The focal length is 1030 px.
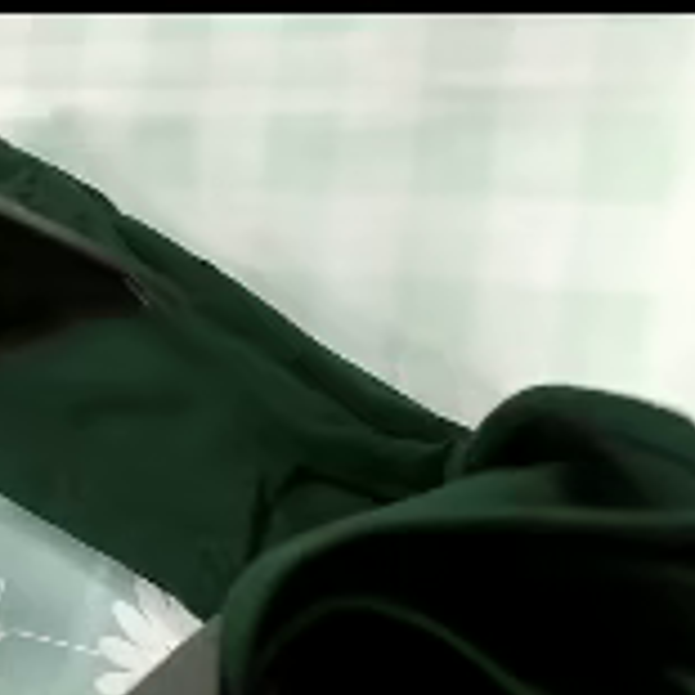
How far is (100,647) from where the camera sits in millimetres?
533

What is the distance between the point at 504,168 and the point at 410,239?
0.176 feet

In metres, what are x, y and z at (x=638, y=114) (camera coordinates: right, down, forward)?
(0.128, -0.102, 0.488)

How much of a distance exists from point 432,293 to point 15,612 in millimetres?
289

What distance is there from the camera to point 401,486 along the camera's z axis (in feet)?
1.584

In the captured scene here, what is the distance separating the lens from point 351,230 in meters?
0.524

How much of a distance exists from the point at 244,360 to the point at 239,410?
0.083 feet

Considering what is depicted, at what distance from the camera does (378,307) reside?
0.513 meters

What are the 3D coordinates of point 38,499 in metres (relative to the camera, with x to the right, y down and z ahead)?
(-0.172, 0.084, 0.555)

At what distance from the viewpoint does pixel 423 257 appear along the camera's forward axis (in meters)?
0.510

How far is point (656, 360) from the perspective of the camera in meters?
0.466

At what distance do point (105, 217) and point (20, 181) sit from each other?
0.193 feet

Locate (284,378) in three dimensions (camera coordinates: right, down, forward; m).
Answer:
(-0.031, 0.016, 0.515)

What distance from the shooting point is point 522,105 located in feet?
1.657

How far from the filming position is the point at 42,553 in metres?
0.554

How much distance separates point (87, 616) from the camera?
0.539 meters

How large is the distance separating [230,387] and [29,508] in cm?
14.3

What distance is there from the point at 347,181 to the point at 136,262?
119mm
